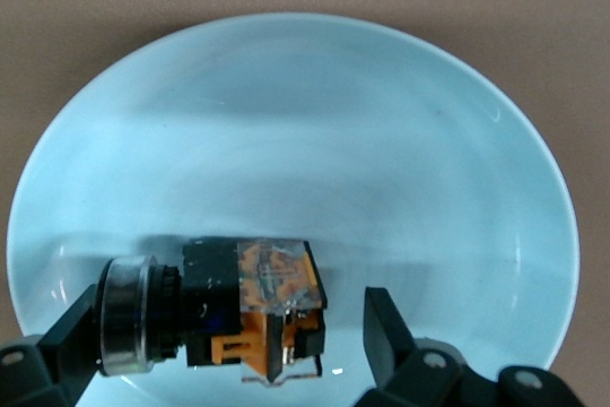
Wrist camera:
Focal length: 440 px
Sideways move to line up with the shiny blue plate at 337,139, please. Right 32 millimeters
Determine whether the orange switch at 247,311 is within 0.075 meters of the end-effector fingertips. Yes
